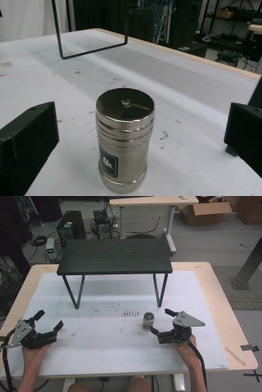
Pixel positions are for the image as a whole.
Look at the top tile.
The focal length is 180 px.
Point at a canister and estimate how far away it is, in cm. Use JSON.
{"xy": [124, 139], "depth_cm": 11.4}
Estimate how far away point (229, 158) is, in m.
0.184
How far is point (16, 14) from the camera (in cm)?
149.3
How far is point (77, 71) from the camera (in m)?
0.350
